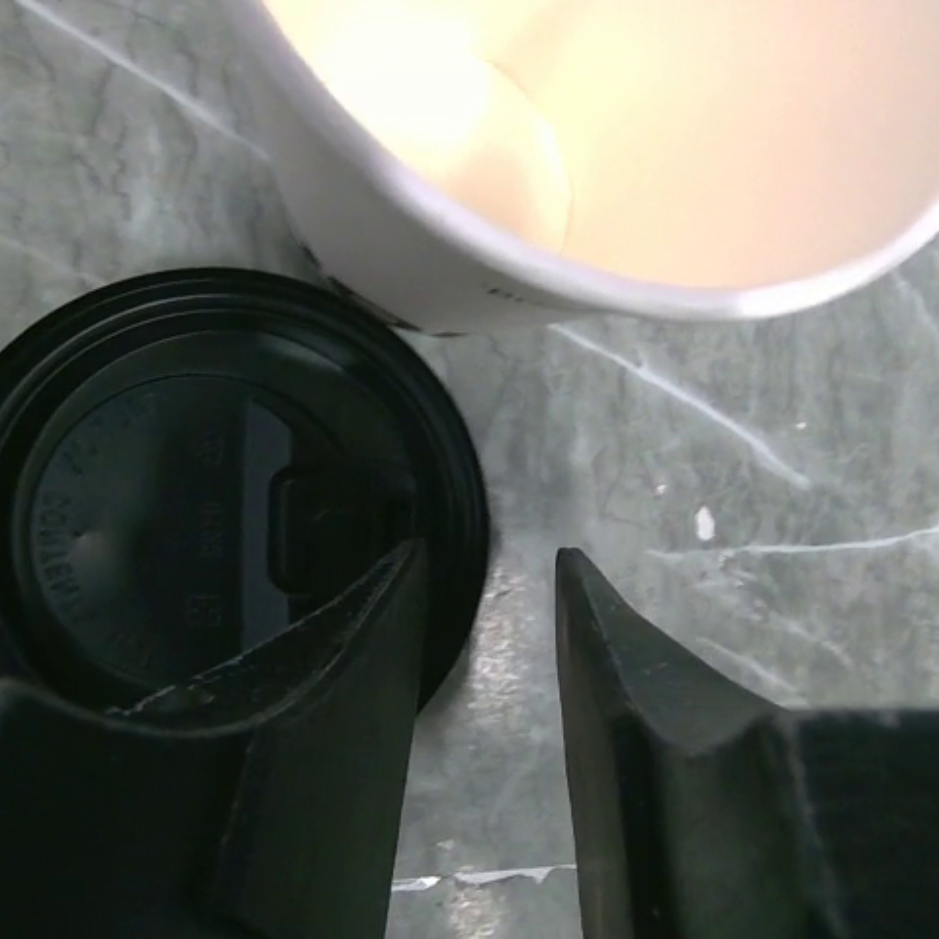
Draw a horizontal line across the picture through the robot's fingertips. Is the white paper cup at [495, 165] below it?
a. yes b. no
b.
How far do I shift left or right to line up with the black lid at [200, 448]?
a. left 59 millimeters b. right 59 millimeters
a.
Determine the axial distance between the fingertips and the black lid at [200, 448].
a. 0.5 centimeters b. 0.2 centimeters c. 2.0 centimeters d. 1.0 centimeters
c.
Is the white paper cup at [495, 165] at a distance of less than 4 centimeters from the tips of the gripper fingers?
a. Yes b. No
b.
